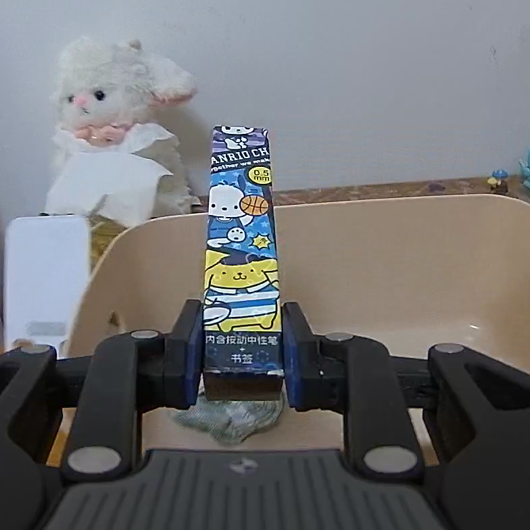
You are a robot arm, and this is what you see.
Question: Which way along the image's horizontal axis does the long cartoon-printed pen box at pixel 244,363 need to go to meet the beige basket at pixel 413,274? Reply with left or right.
Answer: Right.

Question: Is the long cartoon-printed pen box at pixel 244,363 too wide to fit between gripper fingers that open to 10mm?
Answer: Yes.

Question: Which horizontal direction does the white plush lamb take toward the long cartoon-printed pen box at pixel 244,363 in this image, right or left?
Answer: Right.

Question: With the long cartoon-printed pen box at pixel 244,363 as the destination, does the white plush lamb travel closer to the camera or farther from the camera?
Answer: Closer.

